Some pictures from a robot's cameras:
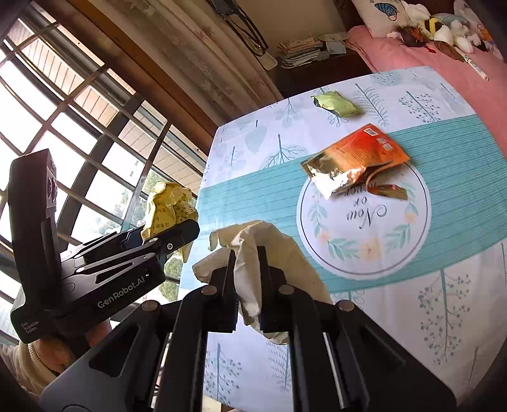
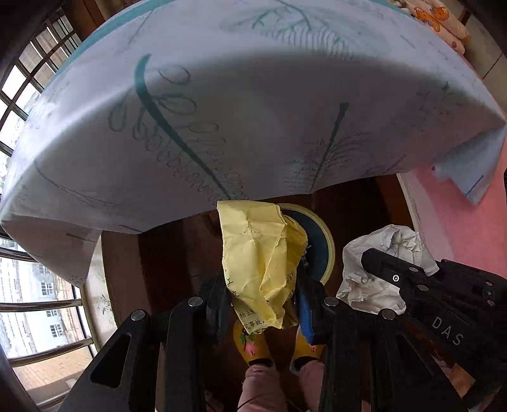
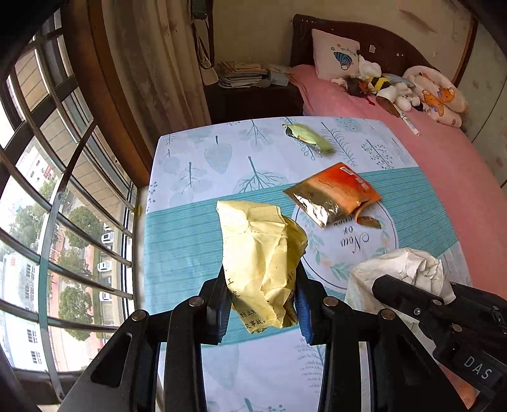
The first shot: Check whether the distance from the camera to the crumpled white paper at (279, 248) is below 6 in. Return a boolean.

True

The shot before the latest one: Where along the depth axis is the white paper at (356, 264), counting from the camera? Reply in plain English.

Looks like 5.5 in.

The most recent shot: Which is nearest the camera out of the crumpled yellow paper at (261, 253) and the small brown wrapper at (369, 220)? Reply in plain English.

The nearer one is the crumpled yellow paper.

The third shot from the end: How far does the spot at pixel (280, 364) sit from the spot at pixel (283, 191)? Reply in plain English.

The distance is about 10.6 in.

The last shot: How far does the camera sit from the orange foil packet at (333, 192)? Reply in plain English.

11.9 in.

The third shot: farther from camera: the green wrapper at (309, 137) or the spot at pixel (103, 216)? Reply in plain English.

the spot at pixel (103, 216)

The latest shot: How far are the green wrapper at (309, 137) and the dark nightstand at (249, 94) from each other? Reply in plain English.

Somewhere around 30.3 in.

